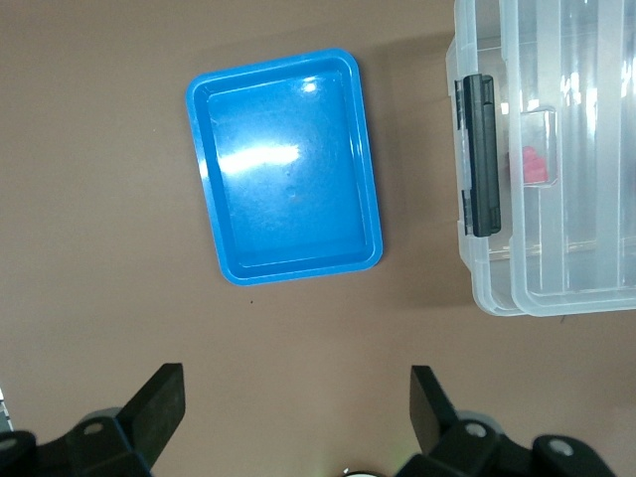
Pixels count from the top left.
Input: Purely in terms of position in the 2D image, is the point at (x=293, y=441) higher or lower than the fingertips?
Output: lower
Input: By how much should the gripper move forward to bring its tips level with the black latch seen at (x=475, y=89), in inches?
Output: 10.6
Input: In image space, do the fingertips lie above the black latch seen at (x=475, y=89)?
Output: no
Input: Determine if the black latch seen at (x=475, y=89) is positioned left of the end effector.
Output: no
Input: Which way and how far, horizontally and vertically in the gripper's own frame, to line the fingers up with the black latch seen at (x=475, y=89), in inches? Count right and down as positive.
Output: (7.0, -8.1)
